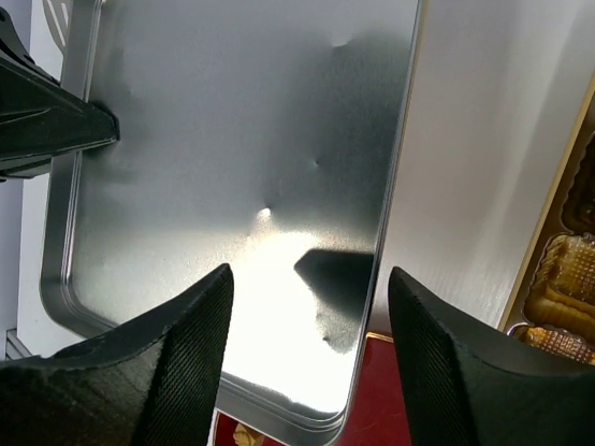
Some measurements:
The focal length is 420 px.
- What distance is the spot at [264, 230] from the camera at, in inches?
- around 6.8 inches
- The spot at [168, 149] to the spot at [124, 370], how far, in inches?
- around 5.9 inches
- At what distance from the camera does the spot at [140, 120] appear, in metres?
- around 0.210 metres
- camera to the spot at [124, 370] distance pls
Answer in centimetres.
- around 6.6 centimetres
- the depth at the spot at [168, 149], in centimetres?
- around 20.1 centimetres
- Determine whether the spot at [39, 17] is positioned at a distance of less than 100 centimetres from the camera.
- yes
